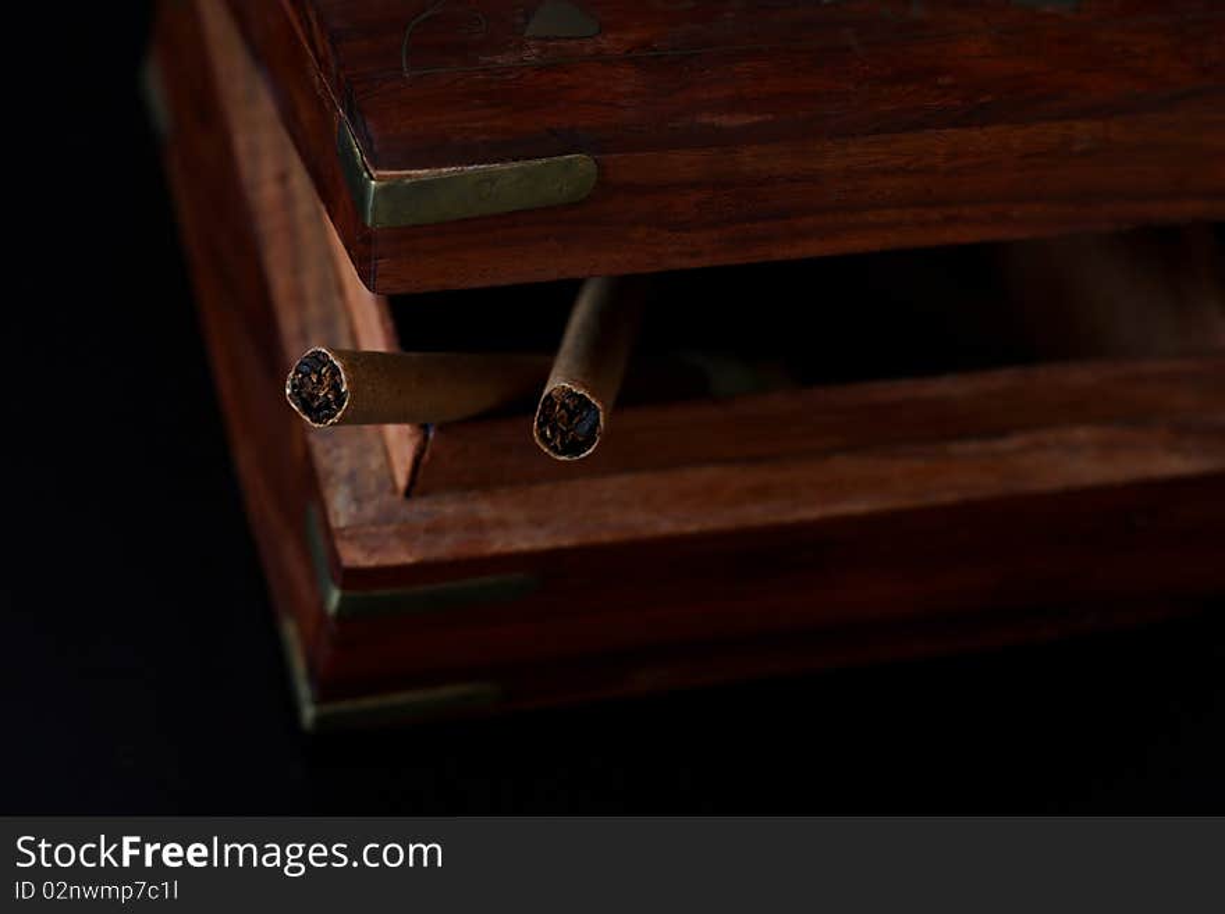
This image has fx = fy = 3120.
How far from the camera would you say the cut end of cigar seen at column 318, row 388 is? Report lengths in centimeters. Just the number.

31.7

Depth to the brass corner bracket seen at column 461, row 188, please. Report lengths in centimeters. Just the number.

31.4

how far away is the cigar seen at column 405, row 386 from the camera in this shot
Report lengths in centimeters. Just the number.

32.8

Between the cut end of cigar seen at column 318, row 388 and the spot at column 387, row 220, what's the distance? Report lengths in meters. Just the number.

0.019

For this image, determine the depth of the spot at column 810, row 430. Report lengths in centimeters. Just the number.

36.3

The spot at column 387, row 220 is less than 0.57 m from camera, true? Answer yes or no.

Yes

